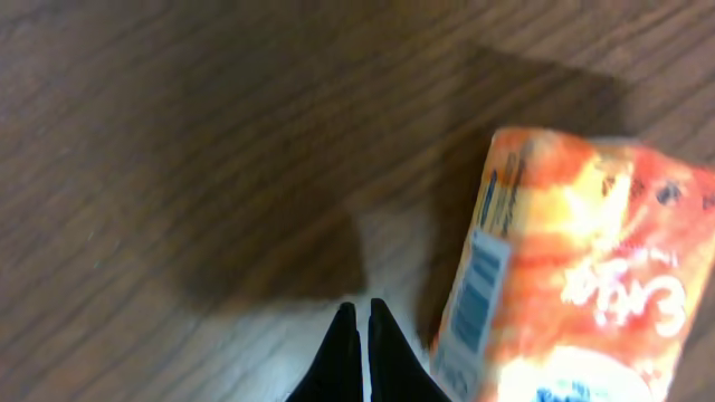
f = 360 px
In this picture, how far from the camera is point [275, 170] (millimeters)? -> 96
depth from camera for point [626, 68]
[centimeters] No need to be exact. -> 10
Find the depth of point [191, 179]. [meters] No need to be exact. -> 0.09
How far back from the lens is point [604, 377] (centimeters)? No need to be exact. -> 8
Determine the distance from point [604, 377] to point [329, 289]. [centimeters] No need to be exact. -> 7
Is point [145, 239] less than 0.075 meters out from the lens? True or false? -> False.
